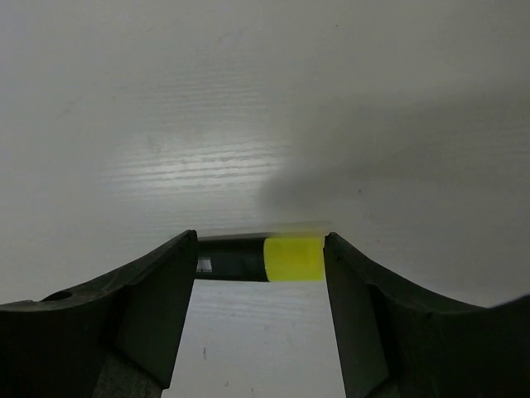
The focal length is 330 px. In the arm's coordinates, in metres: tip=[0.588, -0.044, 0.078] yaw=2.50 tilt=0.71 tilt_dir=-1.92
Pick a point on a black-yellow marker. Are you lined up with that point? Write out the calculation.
Black-yellow marker: pixel (238, 257)
Going straight down, the gripper lands at: (282, 213)
Gap right in the image ≈ -0.024 m
Gap up in the image ≈ -0.026 m
Image right, in the arm's axes = (cos(yaw), sin(yaw)) = (cos(2.50), sin(2.50)) = (-0.801, 0.598)
Image up, in the arm's axes = (-sin(yaw), cos(yaw)) = (-0.598, -0.801)
Move = gap right × image right + gap up × image up = -0.024 × (-0.801, 0.598) + (-0.026) × (-0.598, -0.801) = (0.035, 0.006) m
Target = tip + move = (0.588, -0.044) + (0.035, 0.006) = (0.623, -0.038) m
Length of the move = √(0.035² + 0.006²) = 0.036 m
Lined up (within 0.02 m)? 0.036 ≥ 0.02, so no
